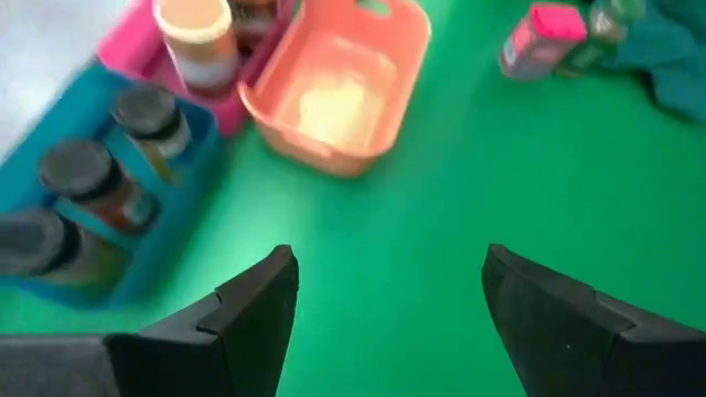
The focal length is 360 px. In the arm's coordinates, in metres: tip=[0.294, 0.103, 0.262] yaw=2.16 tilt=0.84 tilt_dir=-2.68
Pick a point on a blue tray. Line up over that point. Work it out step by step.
Blue tray: at (77, 119)
Going straight down, the gripper lands at: (330, 346)
Error right in the image ≈ -0.241 m
Error up in the image ≈ 0.184 m
Image right, in the arm's axes = (cos(yaw), sin(yaw)) = (cos(2.16), sin(2.16)) = (-0.556, 0.831)
Image up, in the arm's axes = (-sin(yaw), cos(yaw)) = (-0.831, -0.556)
Move = error right × image right + error up × image up = -0.241 × (-0.556, 0.831) + 0.184 × (-0.831, -0.556) = (-0.019, -0.303) m
New position = tip + move = (0.294, 0.103) + (-0.019, -0.303) = (0.275, -0.200) m
Length of the move = √((-0.019)² + (-0.303)²) = 0.304 m
Lined up to begin with (within 0.02 m)? 0.304 ≥ 0.02, so no
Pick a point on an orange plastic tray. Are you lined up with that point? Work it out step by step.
Orange plastic tray: at (327, 99)
Going straight down, the gripper lands at: (330, 346)
Error right in the image ≈ -0.014 m
Error up in the image ≈ 0.267 m
Image right, in the arm's axes = (cos(yaw), sin(yaw)) = (cos(2.16), sin(2.16)) = (-0.556, 0.831)
Image up, in the arm's axes = (-sin(yaw), cos(yaw)) = (-0.831, -0.556)
Move = error right × image right + error up × image up = -0.014 × (-0.556, 0.831) + 0.267 × (-0.831, -0.556) = (-0.214, -0.160) m
New position = tip + move = (0.294, 0.103) + (-0.214, -0.160) = (0.080, -0.057) m
Length of the move = √((-0.214)² + (-0.160)²) = 0.267 m
Lined up (within 0.02 m)? 0.267 ≥ 0.02, so no
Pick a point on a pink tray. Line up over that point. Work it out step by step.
Pink tray: at (134, 54)
Going straight down, the gripper lands at: (330, 346)
Error right in the image ≈ -0.213 m
Error up in the image ≈ 0.268 m
Image right, in the arm's axes = (cos(yaw), sin(yaw)) = (cos(2.16), sin(2.16)) = (-0.556, 0.831)
Image up, in the arm's axes = (-sin(yaw), cos(yaw)) = (-0.831, -0.556)
Move = error right × image right + error up × image up = -0.213 × (-0.556, 0.831) + 0.268 × (-0.831, -0.556) = (-0.104, -0.326) m
New position = tip + move = (0.294, 0.103) + (-0.104, -0.326) = (0.190, -0.223) m
Length of the move = √((-0.104)² + (-0.326)²) = 0.342 m
Lined up to begin with (within 0.02 m)? 0.342 ≥ 0.02, so no
